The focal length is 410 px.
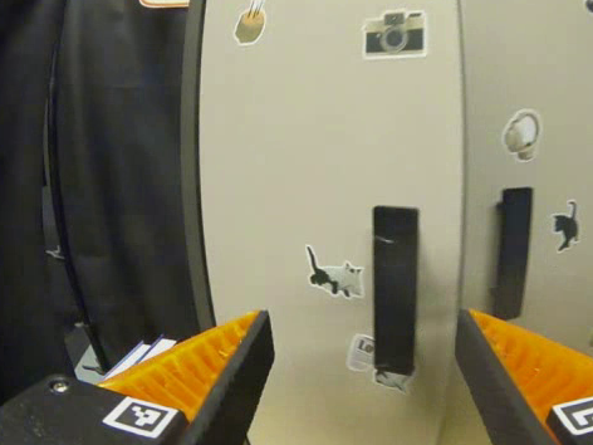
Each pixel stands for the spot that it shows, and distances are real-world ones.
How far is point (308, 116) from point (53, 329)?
824 millimetres

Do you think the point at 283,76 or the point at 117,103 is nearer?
the point at 283,76

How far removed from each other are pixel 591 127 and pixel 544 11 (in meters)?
0.141

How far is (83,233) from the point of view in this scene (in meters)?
0.782

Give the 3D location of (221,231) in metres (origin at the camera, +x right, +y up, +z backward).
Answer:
(-0.069, -0.012, -0.371)

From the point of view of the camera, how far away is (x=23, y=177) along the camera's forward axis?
669mm

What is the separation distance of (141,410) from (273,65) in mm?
293

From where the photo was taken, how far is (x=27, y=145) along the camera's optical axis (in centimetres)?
66.1

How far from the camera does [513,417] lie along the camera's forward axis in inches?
3.28

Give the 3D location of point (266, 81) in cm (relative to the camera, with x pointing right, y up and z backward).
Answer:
(-2.7, 12.9, -30.9)

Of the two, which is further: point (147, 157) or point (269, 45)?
point (147, 157)

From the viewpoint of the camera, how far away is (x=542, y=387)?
0.094 meters

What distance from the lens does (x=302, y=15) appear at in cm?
27.9

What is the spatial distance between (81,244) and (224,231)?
58.5 centimetres

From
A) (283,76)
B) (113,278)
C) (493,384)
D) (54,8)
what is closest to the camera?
(493,384)

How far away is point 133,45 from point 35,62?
21.7cm

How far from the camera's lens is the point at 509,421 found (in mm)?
85

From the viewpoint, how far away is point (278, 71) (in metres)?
0.301

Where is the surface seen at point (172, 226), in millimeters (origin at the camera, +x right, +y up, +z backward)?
(-252, -18, -795)

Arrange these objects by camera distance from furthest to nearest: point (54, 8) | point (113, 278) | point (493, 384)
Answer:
point (113, 278)
point (54, 8)
point (493, 384)

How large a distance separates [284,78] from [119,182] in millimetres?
587

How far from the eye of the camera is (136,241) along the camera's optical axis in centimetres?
80.2
